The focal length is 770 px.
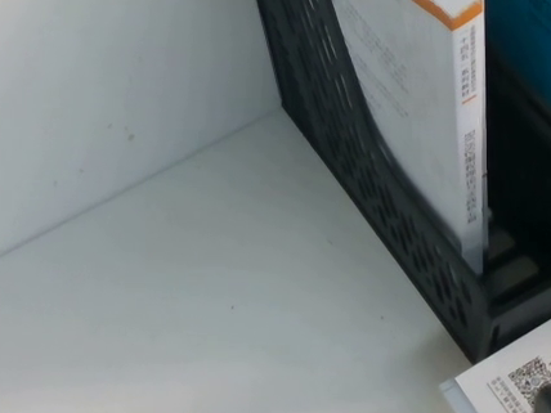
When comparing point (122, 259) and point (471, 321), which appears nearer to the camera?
point (471, 321)

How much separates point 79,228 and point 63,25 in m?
0.18

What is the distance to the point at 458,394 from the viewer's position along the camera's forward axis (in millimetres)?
429

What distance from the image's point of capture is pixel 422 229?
0.44 meters

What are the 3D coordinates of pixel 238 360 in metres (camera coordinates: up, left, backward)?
(-0.103, 0.024, -0.512)

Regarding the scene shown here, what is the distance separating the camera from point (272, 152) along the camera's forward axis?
60.3 centimetres

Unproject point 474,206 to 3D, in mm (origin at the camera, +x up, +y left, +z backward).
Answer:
(0, -100, -390)

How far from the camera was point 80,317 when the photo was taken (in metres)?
0.55

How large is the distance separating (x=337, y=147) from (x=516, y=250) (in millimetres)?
138

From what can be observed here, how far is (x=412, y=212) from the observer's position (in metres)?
0.44

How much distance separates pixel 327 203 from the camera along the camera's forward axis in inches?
22.38

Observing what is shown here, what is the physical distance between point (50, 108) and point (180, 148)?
0.388 feet

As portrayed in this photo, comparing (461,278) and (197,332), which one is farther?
(197,332)

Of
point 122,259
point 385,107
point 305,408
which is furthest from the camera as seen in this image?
point 122,259

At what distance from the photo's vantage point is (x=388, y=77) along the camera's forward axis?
366mm

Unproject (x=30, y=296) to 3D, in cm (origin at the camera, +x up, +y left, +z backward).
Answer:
(-6.6, 17.8, -56.5)

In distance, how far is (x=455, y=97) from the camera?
1.011 feet

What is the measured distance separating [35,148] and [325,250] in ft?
0.68

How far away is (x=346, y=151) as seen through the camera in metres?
0.51

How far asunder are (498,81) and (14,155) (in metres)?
0.31

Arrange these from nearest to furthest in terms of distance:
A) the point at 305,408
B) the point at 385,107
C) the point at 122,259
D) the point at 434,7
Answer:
the point at 434,7 < the point at 385,107 < the point at 305,408 < the point at 122,259

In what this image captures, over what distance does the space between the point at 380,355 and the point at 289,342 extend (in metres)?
0.06

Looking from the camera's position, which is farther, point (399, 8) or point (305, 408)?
point (305, 408)
